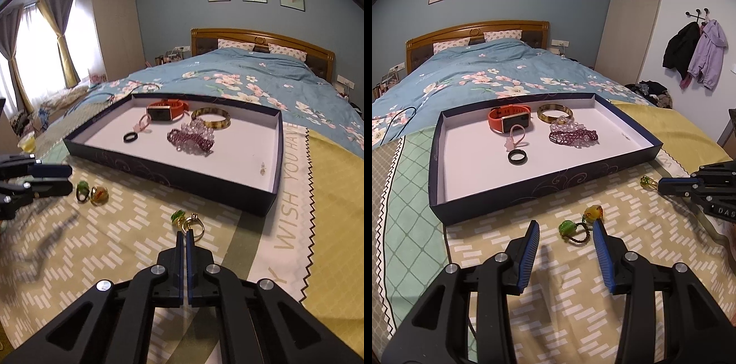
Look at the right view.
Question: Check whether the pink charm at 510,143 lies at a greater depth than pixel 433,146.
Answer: yes

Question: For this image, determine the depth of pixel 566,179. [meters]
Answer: Looks like 0.167 m.

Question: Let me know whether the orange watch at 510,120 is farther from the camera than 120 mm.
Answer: yes

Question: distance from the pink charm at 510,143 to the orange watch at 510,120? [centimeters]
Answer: 3.9 cm

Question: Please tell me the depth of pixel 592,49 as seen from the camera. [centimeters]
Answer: Approximately 199.3 cm.

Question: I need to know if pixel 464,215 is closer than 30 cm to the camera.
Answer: yes

